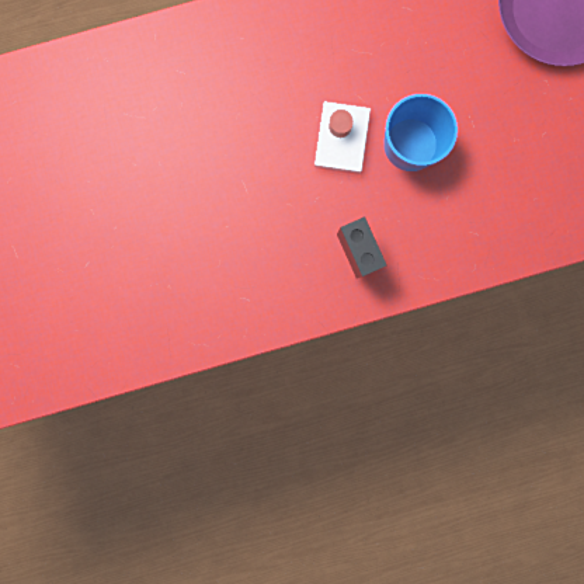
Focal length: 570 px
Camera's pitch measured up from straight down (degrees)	1
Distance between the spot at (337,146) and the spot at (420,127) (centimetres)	12.1
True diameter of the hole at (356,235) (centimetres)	1.7
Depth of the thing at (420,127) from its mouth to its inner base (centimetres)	6.9
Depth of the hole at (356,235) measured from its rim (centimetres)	0.9
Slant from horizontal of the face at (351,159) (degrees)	0
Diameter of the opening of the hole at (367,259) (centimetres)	1.7
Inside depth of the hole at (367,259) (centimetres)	0.6
